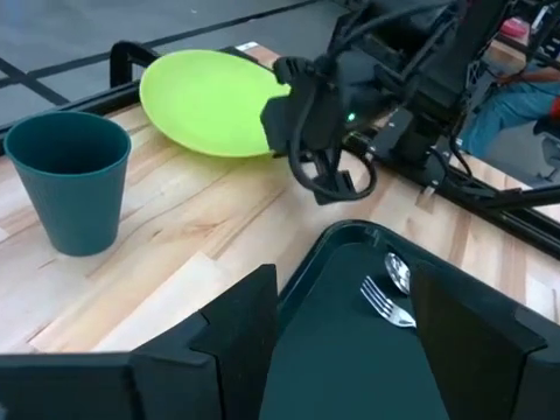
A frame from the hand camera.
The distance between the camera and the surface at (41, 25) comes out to 234 centimeters.
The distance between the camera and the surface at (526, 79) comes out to 205 centimeters.
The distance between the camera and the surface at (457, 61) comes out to 44 centimeters.
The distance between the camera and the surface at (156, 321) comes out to 33 centimeters.
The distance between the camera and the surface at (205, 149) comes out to 49 centimeters.
